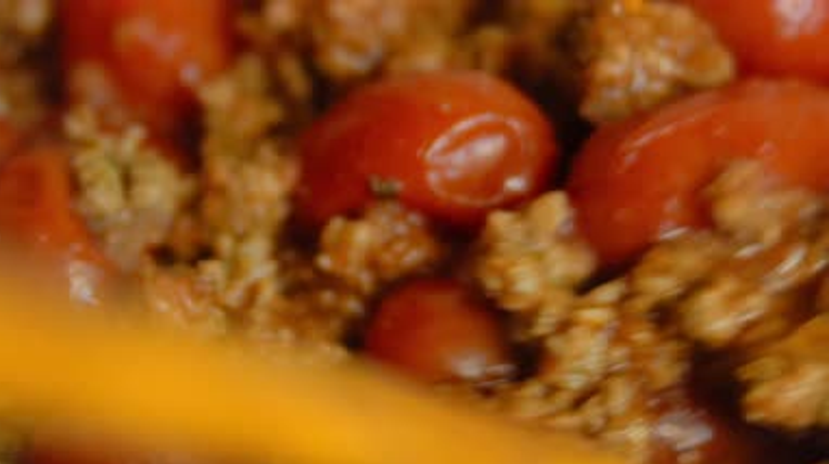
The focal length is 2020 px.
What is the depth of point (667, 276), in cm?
23.4
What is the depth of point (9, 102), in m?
0.289
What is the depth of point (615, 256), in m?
0.241
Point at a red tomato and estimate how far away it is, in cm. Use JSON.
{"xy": [426, 148], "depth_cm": 24.7}
